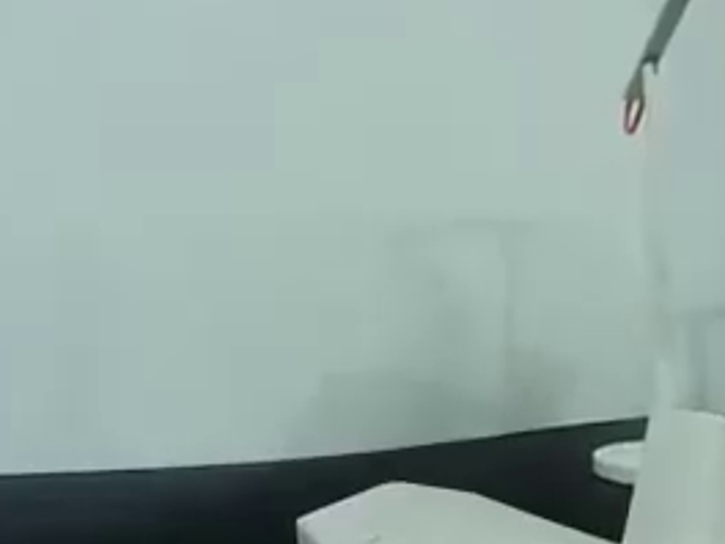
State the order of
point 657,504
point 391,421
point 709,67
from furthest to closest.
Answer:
1. point 709,67
2. point 391,421
3. point 657,504

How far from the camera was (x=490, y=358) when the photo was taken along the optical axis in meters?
0.690

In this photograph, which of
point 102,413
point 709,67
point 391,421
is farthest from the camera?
point 709,67

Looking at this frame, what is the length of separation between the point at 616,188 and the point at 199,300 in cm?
60.9

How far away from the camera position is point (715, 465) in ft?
0.438

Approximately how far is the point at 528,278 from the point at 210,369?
1.346ft

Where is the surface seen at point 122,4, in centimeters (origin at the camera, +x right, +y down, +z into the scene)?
(-28.6, -29.4, 55.8)

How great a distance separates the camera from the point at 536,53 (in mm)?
778

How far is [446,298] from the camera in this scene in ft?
2.219

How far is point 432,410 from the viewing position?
652 mm

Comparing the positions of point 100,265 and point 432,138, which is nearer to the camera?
point 100,265

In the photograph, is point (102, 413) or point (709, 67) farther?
point (709, 67)

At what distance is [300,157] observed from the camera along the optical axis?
2.056 ft

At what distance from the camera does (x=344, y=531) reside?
22.4 centimetres

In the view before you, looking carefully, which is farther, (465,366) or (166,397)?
(465,366)

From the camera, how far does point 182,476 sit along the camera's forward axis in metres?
0.462

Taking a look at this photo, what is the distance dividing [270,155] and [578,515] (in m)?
0.466

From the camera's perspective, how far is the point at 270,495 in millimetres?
395

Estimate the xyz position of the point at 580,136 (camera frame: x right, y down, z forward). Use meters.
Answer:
(0.305, -0.206, 0.794)

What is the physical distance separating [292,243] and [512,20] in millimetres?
452

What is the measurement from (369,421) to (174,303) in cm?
24.5

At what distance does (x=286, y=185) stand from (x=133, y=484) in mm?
333

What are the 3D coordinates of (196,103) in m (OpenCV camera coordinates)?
(-0.185, -0.178, 0.586)
